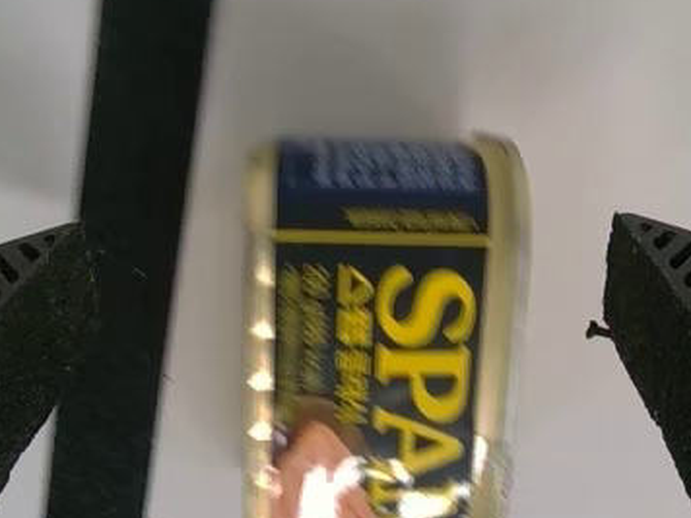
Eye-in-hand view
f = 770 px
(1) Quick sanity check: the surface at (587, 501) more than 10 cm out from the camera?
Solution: Yes
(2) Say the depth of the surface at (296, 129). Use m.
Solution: 0.175 m
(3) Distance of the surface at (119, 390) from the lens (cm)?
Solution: 18.6 cm
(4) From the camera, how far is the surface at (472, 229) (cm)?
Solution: 12.7 cm
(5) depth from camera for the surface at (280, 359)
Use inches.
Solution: 5.1 in
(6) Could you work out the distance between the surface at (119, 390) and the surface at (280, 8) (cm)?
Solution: 9.7 cm
